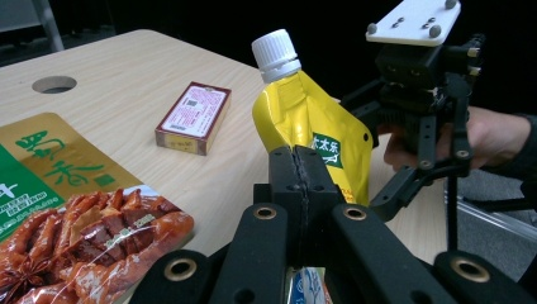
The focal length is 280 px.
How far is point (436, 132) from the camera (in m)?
0.213
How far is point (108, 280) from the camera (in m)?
0.196
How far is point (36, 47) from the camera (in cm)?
155.0
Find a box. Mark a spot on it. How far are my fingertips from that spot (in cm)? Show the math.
Where the fingertips would meet: pixel (292, 170), depth: about 11.4 cm
Box: pixel (186, 129), depth: about 31.0 cm
Forward = object depth - fingertip depth = 31.0 - 11.4 = 19.6 cm
Right of the fingertips: about -10.2 cm
Down from the fingertips: about -3.3 cm
Straight-line distance = sqrt(forward^2 + right^2 + down^2) = sqrt(19.6^2 + (-10.2)^2 + (-3.3)^2) = 22.3 cm
